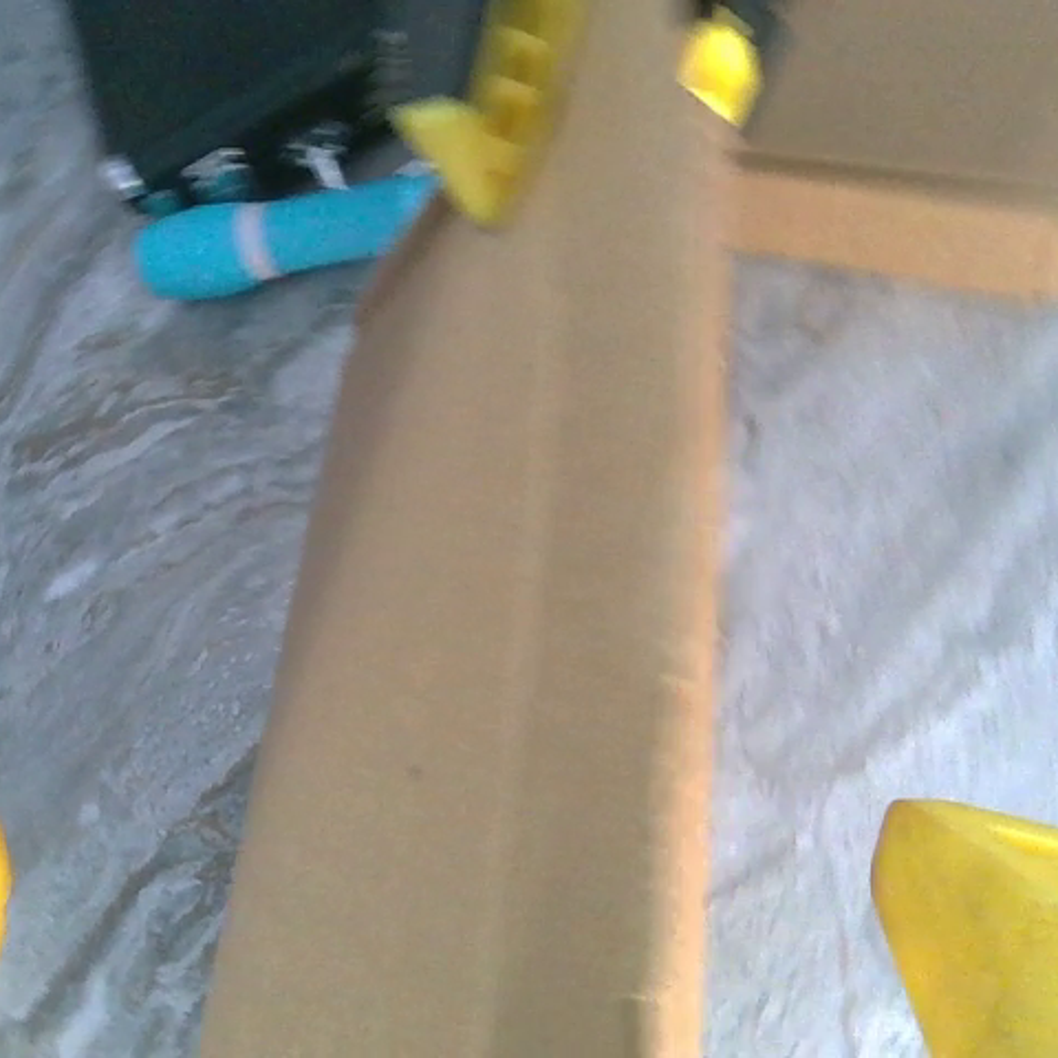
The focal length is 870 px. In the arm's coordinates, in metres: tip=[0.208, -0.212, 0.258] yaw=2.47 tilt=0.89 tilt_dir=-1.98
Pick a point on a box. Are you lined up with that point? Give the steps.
Box: pixel (933, 142)
Going straight down, the gripper lands at: (569, 872)
Offset right in the picture ≈ 0.130 m
Offset up in the picture ≈ 0.240 m
Picture right, in the arm's axes = (cos(yaw), sin(yaw)) = (cos(2.47), sin(2.47)) = (-0.783, 0.622)
Picture up, in the arm's axes = (-sin(yaw), cos(yaw)) = (-0.622, -0.783)
Move = offset right * picture right + offset up * picture up = 0.130 * (-0.783, 0.622) + 0.240 * (-0.622, -0.783) = (-0.251, -0.107) m
New position = tip + move = (0.208, -0.212) + (-0.251, -0.107) = (-0.043, -0.319) m
Distance to move = sqrt((-0.251)^2 + (-0.107)^2) = 0.273 m
Lined up (within 0.02 m)? 0.273 >= 0.02, so no
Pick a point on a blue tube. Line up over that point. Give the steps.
Blue tube: pixel (208, 252)
Going straight down, the gripper lands at: (569, 872)
Offset right in the picture ≈ -0.177 m
Offset up in the picture ≈ 0.286 m
Picture right, in the arm's axes = (cos(yaw), sin(yaw)) = (cos(2.47), sin(2.47)) = (-0.783, 0.622)
Picture up, in the arm's axes = (-sin(yaw), cos(yaw)) = (-0.622, -0.783)
Move = offset right * picture right + offset up * picture up = -0.177 * (-0.783, 0.622) + 0.286 * (-0.622, -0.783) = (-0.039, -0.334) m
New position = tip + move = (0.208, -0.212) + (-0.039, -0.334) = (0.169, -0.546) m
Distance to move = sqrt((-0.039)^2 + (-0.334)^2) = 0.336 m
Lined up already (within 0.02 m)? 0.336 >= 0.02, so no
